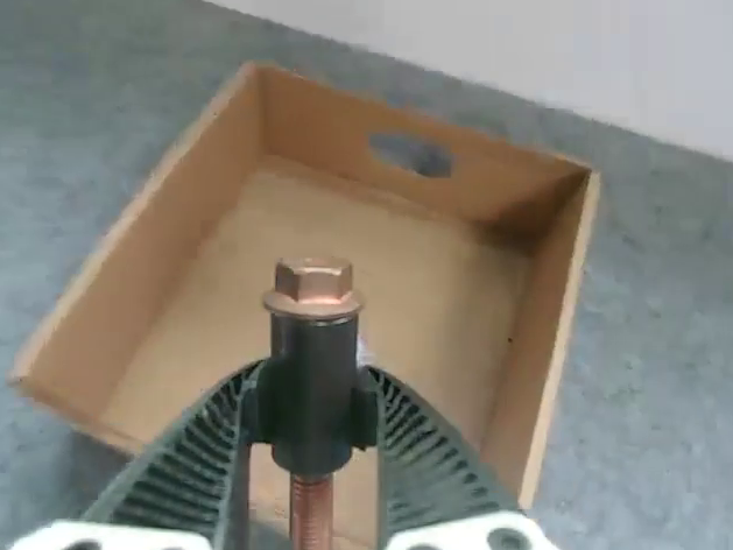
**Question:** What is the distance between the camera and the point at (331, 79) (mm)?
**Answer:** It's 374 mm away.

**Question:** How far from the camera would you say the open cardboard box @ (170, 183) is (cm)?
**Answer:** Estimated at 24.1 cm.

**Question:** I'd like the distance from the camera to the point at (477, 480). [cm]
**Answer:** About 8.6 cm from the camera.

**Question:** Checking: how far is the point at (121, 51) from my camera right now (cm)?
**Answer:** It's about 38.0 cm away.

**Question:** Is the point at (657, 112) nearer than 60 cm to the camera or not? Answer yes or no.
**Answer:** yes

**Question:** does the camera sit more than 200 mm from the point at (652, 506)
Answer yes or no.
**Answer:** yes

